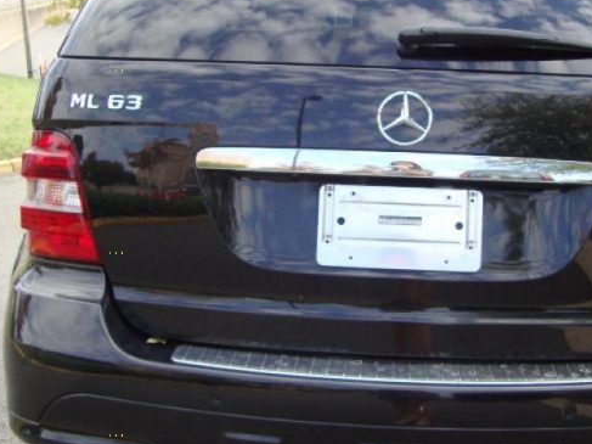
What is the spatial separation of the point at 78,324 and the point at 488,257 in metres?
0.97

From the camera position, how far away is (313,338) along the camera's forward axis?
181 cm

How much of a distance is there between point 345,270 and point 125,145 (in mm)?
593

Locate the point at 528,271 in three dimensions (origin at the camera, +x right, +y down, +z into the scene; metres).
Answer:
(0.53, 0.11, 1.74)

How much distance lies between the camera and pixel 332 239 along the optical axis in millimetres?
1759

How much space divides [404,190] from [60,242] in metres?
0.86

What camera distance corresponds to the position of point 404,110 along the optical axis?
1.71 meters

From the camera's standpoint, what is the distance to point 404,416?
1.71m

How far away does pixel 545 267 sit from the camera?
173 cm

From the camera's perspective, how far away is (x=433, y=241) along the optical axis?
1735 millimetres

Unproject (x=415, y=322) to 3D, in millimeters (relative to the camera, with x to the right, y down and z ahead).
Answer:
(274, 231, 1772)

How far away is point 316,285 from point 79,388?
609mm

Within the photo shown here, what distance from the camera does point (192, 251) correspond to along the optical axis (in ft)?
5.99

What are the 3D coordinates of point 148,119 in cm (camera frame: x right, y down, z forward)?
(-34, -24, 182)

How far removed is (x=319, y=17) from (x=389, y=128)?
35cm

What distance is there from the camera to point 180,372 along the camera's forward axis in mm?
1790

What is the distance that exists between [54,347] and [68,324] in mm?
64

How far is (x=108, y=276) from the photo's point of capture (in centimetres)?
191
